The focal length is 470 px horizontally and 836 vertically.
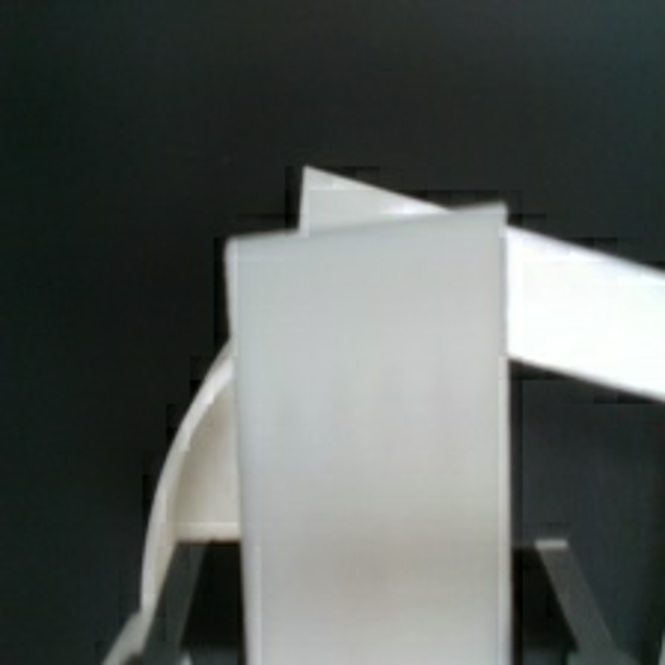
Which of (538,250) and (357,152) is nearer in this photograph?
(538,250)

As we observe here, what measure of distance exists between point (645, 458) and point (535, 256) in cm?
8.1

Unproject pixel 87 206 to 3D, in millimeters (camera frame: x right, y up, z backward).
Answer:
(-79, 22, -149)

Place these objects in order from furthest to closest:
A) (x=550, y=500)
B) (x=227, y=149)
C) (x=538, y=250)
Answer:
(x=550, y=500)
(x=227, y=149)
(x=538, y=250)

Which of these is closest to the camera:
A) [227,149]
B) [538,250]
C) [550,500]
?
[538,250]

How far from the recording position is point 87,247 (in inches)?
5.91

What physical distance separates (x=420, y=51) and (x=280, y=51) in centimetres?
4.5

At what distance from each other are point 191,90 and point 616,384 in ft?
0.451

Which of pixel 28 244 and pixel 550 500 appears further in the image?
pixel 550 500

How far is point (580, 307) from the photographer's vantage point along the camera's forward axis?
0.437 feet

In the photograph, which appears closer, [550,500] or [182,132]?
[182,132]

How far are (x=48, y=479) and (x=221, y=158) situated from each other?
0.083 metres

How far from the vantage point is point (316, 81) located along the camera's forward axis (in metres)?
0.151

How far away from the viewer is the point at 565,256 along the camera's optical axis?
0.431 ft

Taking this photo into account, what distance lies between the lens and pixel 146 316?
0.154 metres

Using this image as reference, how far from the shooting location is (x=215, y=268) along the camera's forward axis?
15.4 cm

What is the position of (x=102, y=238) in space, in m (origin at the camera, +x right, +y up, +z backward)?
(-0.075, 0.016, -0.150)

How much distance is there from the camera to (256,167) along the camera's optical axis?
0.498 feet

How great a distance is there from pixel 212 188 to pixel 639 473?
0.534 feet

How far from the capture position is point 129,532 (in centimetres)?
16.0

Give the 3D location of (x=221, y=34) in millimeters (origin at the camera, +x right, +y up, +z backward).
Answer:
(-36, 52, -147)

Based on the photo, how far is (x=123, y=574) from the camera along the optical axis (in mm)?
161

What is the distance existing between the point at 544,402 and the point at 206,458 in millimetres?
117
